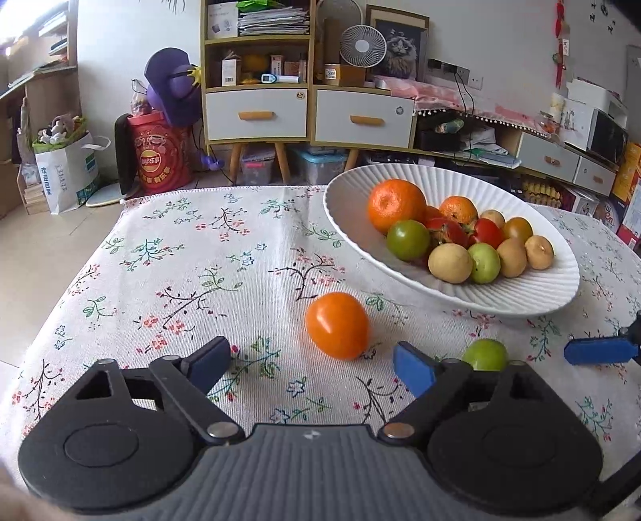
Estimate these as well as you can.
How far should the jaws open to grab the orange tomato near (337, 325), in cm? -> approx. 3.1 cm
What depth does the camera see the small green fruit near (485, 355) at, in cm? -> approx. 12.4 cm
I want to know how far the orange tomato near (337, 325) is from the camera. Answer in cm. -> approx. 14.2 cm
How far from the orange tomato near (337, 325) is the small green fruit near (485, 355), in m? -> approx. 0.076 m
